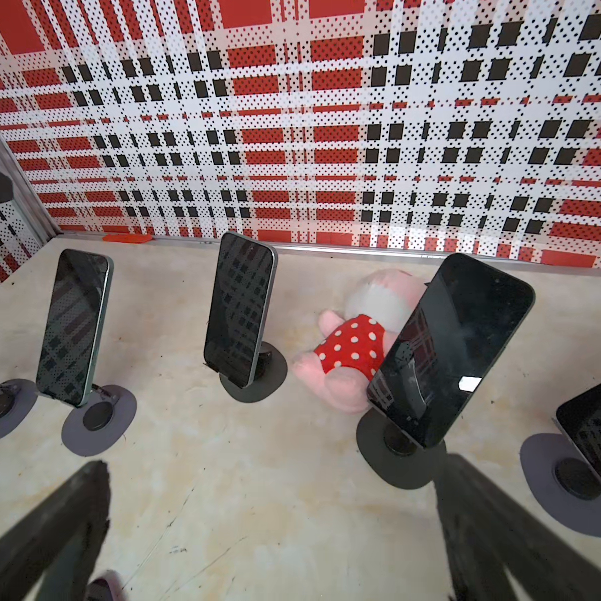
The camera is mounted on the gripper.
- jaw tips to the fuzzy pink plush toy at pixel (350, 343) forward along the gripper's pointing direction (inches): 9.2
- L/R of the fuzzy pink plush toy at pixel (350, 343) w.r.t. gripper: right
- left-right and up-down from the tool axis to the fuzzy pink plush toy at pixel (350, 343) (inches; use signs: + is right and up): [3.4, -4.7]
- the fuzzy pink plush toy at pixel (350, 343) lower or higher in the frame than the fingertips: higher
